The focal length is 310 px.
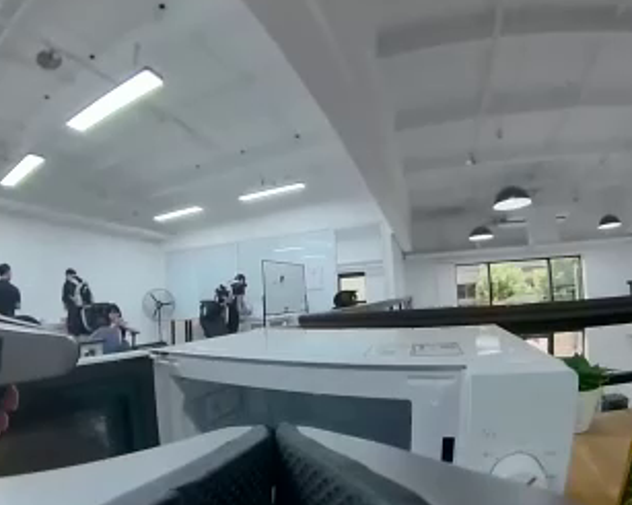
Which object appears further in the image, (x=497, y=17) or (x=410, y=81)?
(x=410, y=81)

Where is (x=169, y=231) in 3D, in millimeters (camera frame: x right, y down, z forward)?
(-3612, -542, 7192)

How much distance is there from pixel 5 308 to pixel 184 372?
5.34 m

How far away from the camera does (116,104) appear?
7.988 ft

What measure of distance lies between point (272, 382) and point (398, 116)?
5.40 meters

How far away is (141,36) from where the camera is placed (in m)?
2.71

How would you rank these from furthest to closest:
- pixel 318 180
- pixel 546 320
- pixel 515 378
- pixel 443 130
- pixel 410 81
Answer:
pixel 318 180, pixel 443 130, pixel 410 81, pixel 546 320, pixel 515 378

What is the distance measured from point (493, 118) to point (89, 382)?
231.93 inches

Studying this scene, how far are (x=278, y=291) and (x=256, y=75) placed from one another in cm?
387.5

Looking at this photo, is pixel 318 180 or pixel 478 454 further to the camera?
pixel 318 180

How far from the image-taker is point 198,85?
3764 millimetres

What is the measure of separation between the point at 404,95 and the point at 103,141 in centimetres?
496.9

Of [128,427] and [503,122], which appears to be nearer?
[128,427]

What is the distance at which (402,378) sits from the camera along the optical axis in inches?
10.62

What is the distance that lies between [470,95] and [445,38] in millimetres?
1332

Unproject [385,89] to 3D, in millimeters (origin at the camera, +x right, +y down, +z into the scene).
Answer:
(1035, -2311, 4210)

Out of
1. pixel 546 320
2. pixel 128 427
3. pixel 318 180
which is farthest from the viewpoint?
pixel 318 180

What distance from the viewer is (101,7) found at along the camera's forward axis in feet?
7.17

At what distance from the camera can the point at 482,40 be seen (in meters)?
3.20

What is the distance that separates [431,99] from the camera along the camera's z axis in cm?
445.4

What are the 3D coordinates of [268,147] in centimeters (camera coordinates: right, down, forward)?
(-86.0, -199.0, 568.4)

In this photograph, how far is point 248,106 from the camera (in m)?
4.39

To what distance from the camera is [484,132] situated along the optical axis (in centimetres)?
506.1
